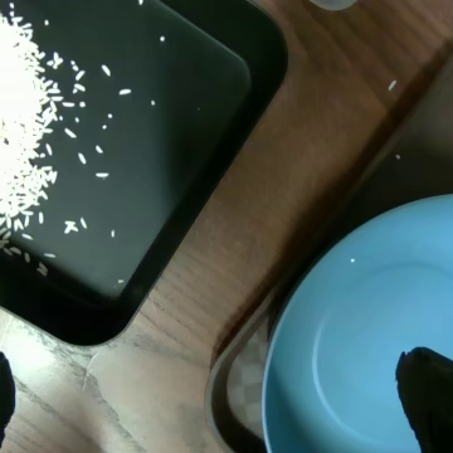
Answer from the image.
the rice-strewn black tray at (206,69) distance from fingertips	7.1 in
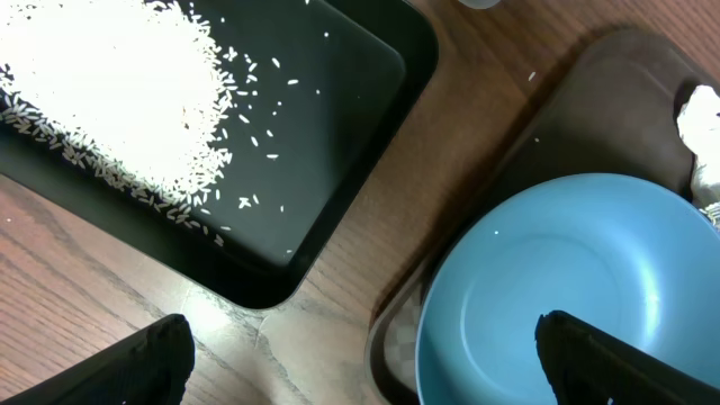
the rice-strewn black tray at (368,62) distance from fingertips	7.1 in
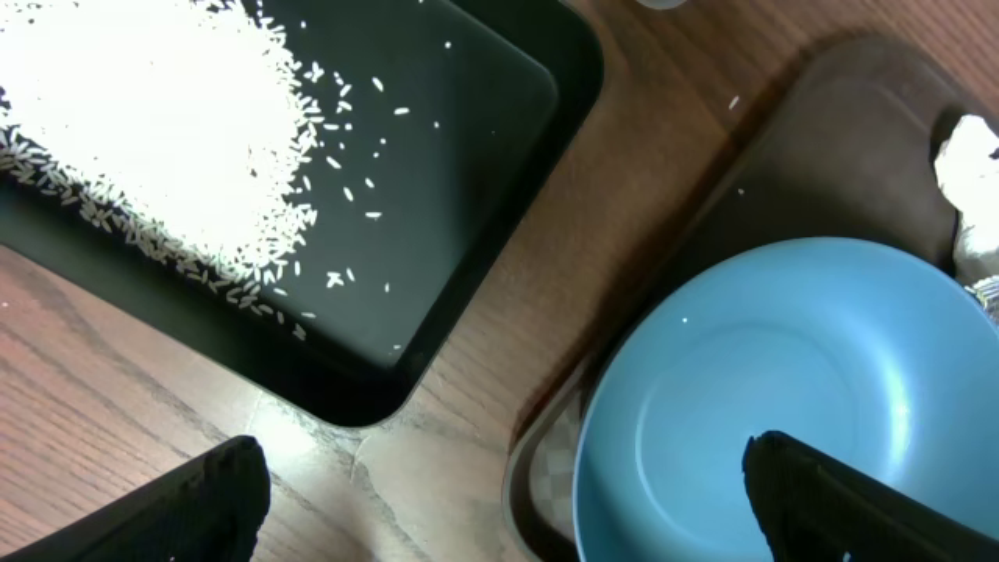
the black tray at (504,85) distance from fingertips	7.1 in
